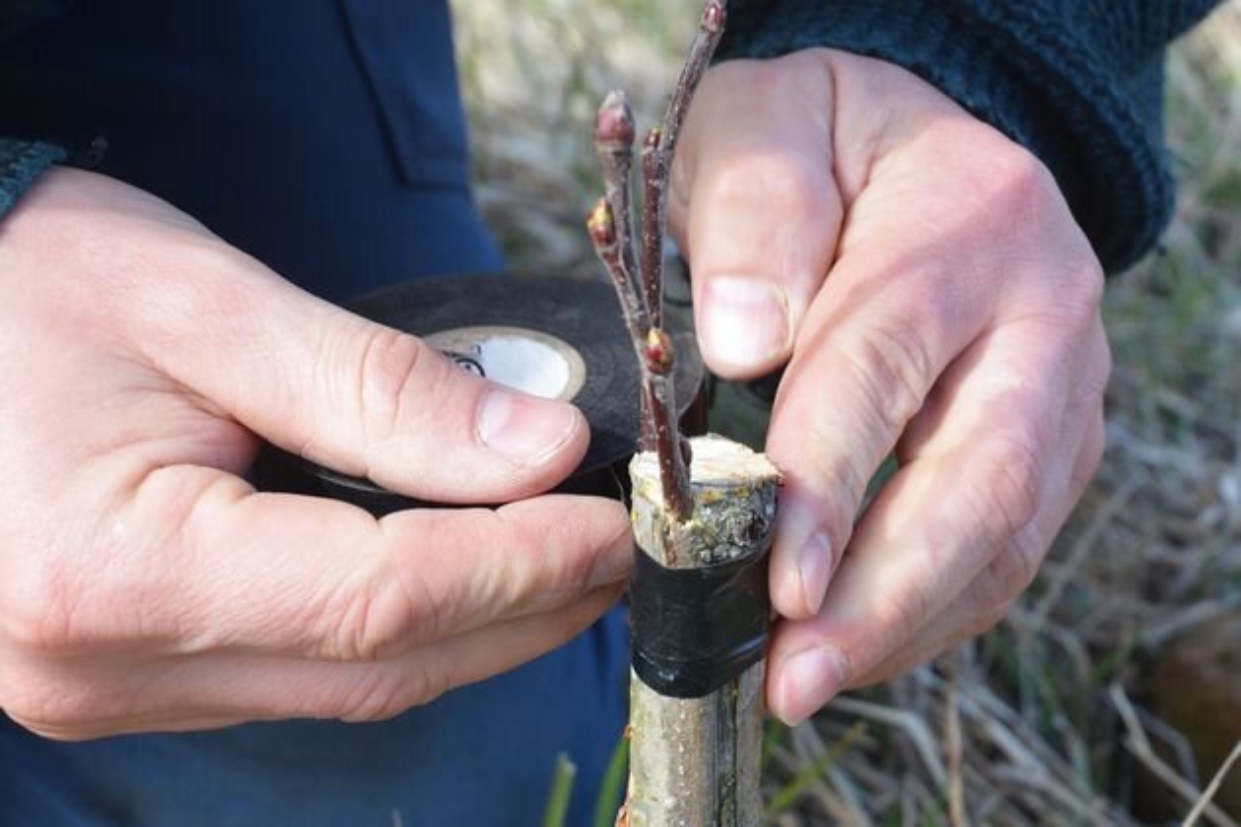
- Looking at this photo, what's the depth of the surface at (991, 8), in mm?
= 376
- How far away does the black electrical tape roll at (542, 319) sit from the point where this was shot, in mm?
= 357
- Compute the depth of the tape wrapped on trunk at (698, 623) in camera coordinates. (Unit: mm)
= 281
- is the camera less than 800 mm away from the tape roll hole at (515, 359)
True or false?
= true
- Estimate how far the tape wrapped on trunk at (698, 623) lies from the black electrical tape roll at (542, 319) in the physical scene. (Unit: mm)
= 93
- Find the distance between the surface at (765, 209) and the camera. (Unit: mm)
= 348
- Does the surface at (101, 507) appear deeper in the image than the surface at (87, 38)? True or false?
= false
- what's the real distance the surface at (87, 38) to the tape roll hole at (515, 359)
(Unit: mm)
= 133
